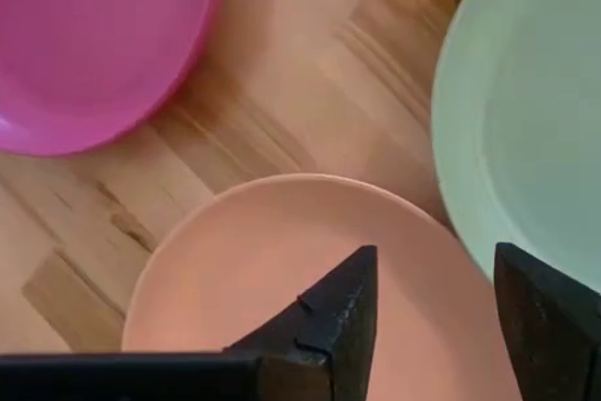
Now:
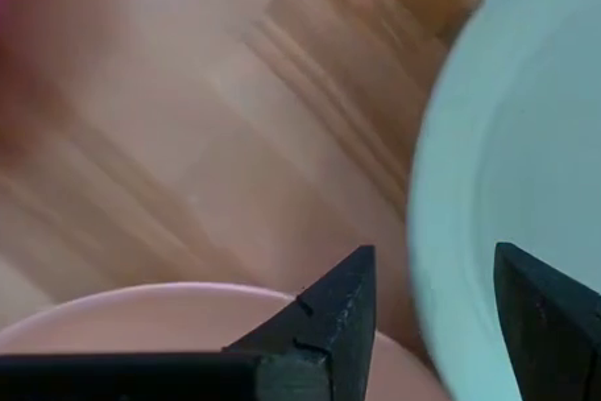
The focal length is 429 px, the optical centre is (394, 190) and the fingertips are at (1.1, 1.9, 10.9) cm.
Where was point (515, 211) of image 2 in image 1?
[515, 140]
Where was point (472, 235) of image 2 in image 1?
[483, 154]
